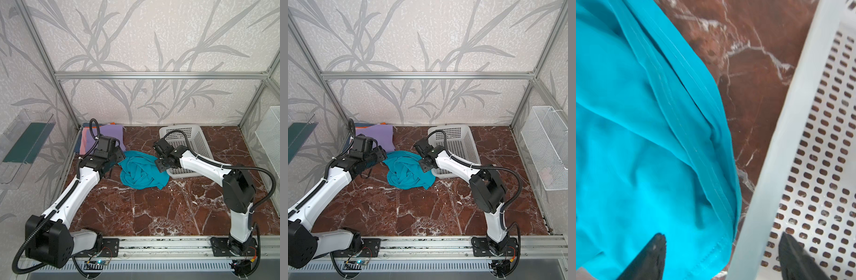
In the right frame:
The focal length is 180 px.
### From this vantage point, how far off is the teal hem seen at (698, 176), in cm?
14.7 centimetres

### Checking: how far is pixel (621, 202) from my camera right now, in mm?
138 millimetres

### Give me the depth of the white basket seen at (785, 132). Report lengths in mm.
88 millimetres

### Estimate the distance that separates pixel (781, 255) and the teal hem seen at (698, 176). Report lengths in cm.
7.8 centimetres

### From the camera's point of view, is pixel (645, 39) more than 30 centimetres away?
no

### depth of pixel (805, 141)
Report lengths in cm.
19.7 centimetres

